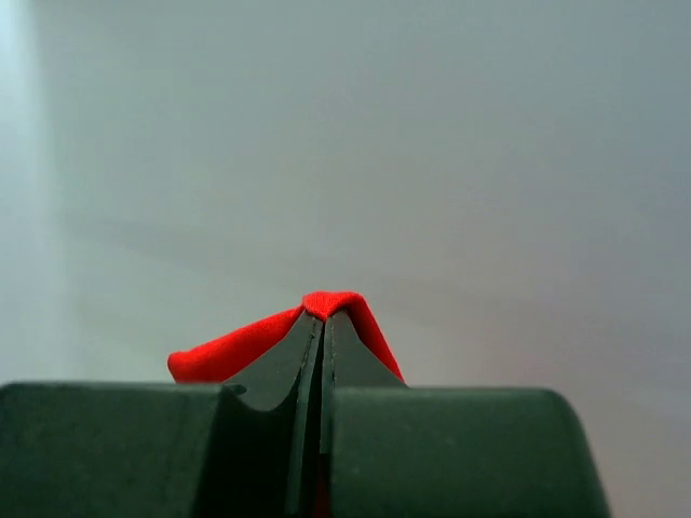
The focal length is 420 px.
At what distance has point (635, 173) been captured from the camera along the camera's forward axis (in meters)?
0.347

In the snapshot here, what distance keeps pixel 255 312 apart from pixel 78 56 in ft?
1.672

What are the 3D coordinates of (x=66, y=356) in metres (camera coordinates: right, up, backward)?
(-0.603, -0.197, -0.903)

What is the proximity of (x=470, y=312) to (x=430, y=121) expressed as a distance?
20.1 cm

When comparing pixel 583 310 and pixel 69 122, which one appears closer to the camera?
pixel 583 310

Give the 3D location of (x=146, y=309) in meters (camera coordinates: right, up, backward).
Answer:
(-0.344, -0.075, -0.726)

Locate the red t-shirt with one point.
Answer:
(233, 345)

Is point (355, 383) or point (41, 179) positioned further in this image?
point (41, 179)

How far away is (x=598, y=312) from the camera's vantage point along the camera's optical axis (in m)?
0.385

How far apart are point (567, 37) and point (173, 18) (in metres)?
0.488

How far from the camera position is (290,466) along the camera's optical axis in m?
0.060

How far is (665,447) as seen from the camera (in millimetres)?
382

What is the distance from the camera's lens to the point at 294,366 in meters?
0.088

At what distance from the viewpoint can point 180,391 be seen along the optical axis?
1.33 inches

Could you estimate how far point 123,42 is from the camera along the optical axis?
2.027ft

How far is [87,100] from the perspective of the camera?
2.250 feet

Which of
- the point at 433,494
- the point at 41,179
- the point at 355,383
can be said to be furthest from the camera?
the point at 41,179

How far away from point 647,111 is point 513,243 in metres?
0.149
